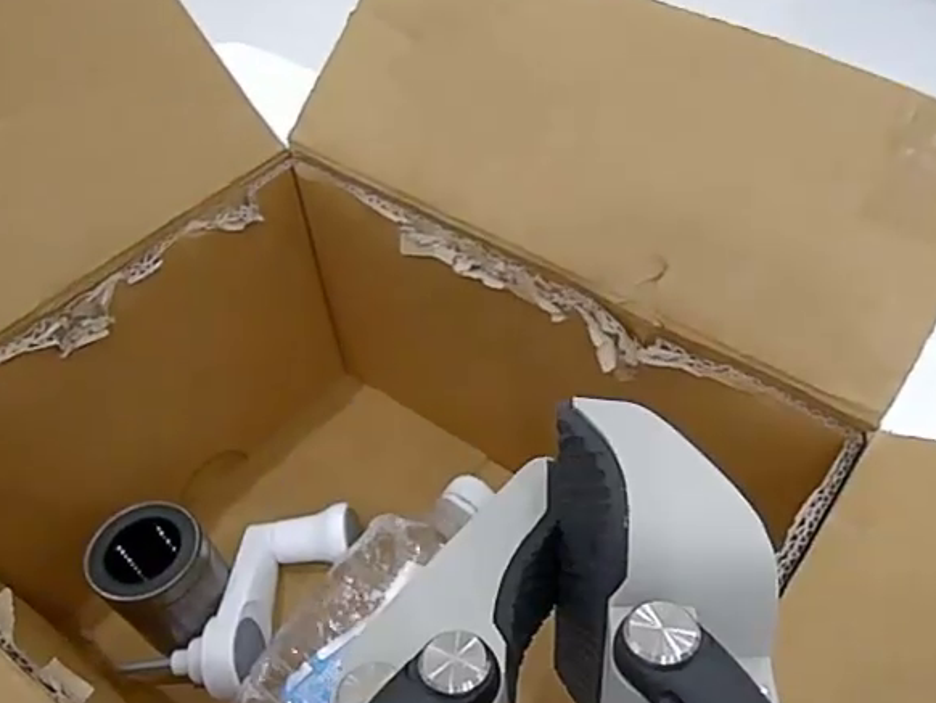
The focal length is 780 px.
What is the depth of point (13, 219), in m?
0.309
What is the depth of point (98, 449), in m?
0.365
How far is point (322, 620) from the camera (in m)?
0.365
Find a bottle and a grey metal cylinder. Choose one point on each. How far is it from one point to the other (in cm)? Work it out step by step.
Bottle: pixel (285, 687), depth ≈ 33.9 cm
Grey metal cylinder: pixel (150, 557), depth ≈ 36.4 cm
Offset in the image plane ≈ 8.9 cm
Depth offset = 36.4 - 33.9 = 2.5 cm
Straight-line distance = √(offset in the image plane² + depth offset²) = √(8.9² + 2.5²) = 9.2 cm
